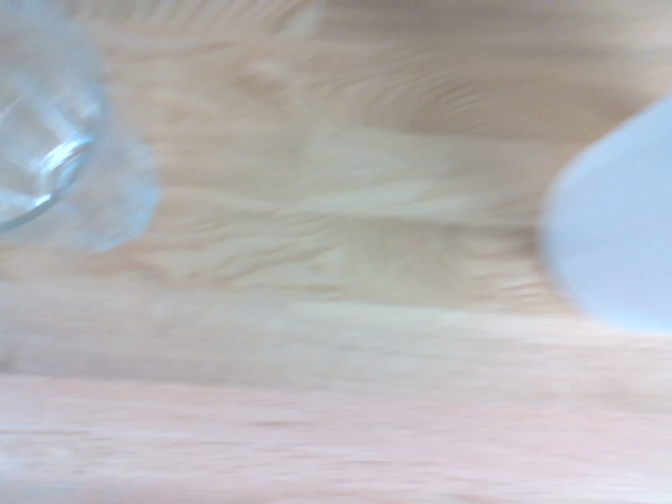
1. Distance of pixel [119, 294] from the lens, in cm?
35.8 cm
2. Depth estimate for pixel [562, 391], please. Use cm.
37.0 cm
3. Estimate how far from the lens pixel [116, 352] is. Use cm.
35.5 cm
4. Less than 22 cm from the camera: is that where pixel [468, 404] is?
nope
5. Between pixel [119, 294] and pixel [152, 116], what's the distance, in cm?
10.4 cm
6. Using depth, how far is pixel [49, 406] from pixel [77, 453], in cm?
2.9 cm
